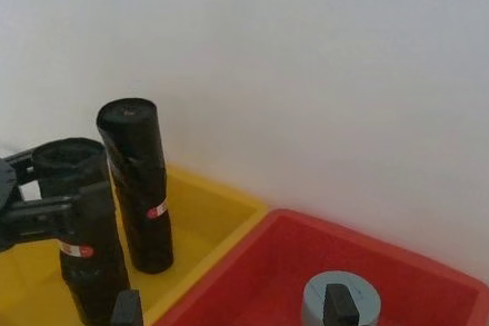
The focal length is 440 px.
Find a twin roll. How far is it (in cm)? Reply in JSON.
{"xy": [136, 176], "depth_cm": 36.1}
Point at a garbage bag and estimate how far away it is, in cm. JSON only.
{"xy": [91, 272], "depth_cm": 33.2}
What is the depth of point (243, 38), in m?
0.368
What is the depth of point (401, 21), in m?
0.284
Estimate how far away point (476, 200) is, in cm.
30.7
